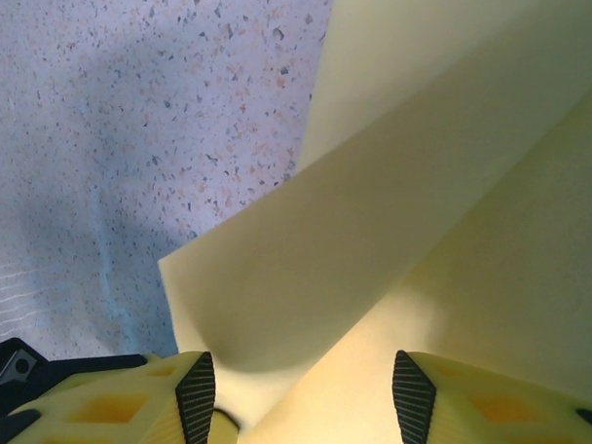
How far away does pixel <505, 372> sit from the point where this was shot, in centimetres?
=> 8.8 centimetres
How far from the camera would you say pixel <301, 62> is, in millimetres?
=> 109 millimetres
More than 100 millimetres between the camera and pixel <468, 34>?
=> no
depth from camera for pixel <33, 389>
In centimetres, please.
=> 12.9 centimetres
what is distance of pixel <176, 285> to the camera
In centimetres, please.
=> 11.9 centimetres
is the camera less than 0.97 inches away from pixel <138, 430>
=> no
